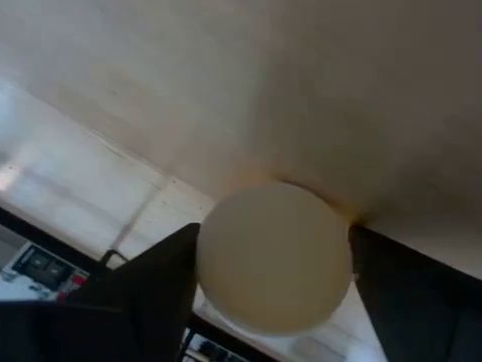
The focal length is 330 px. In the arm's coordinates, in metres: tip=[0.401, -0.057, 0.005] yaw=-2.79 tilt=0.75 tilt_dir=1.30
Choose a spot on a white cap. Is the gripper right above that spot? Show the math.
White cap: at (274, 255)
Where the gripper would land: (282, 240)
Gap right in the picture ≈ 0.003 m
Gap up in the picture ≈ 0.014 m (as if seen from straight overhead; perspective puts the point's pixel below the landing spot)
Picture right, in the arm's axes = (cos(yaw), sin(yaw)) = (cos(-2.79), sin(-2.79)) = (-0.939, -0.344)
Picture up, in the arm's axes = (-sin(yaw), cos(yaw)) = (0.344, -0.939)
Move = gap right × picture right + gap up × picture up = 0.003 × (-0.939, -0.344) + 0.014 × (0.344, -0.939) = (0.002, -0.014) m
Target = tip + move = (0.401, -0.057) + (0.002, -0.014) = (0.403, -0.071) m
Distance to move = √(0.002² + (-0.014)²) = 0.014 m
Lined up (within 0.02 m)? 0.014 < 0.02, so yes
